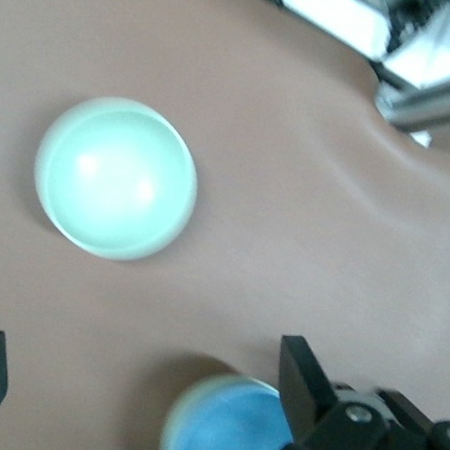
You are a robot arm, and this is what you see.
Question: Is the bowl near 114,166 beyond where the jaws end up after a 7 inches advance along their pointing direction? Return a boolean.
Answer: true

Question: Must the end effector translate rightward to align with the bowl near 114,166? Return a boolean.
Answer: false

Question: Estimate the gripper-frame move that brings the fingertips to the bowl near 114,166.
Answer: left: 1.9 inches, up: 2.1 inches and forward: 11.6 inches

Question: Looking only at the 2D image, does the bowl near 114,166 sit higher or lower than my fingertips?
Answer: higher

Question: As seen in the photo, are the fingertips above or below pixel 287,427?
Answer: above

